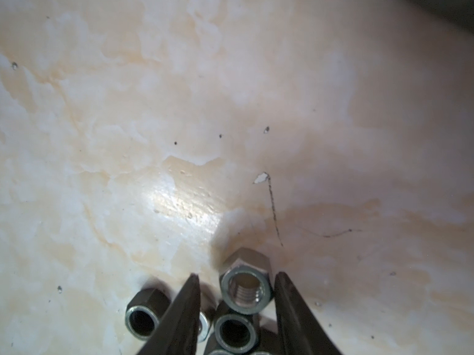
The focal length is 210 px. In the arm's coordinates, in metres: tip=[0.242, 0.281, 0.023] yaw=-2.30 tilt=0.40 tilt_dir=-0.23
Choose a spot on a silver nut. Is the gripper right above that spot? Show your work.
Silver nut: at (236, 327)
Going straight down, the gripper lands at: (236, 282)
Error right in the image ≈ -0.001 m
Error up in the image ≈ -0.026 m
Image right, in the arm's axes = (cos(yaw), sin(yaw)) = (cos(-2.30), sin(-2.30)) = (-0.666, -0.746)
Image up, in the arm's axes = (-sin(yaw), cos(yaw)) = (0.746, -0.666)
Move = error right * image right + error up * image up = -0.001 * (-0.666, -0.746) + (-0.026) * (0.746, -0.666) = (-0.019, 0.018) m
Goal = tip + move = (0.242, 0.281) + (-0.019, 0.018) = (0.223, 0.299) m
Length of the move = sqrt((-0.019)^2 + 0.018^2) = 0.026 m
Lined up (within 0.02 m)? 0.026 >= 0.02, so no
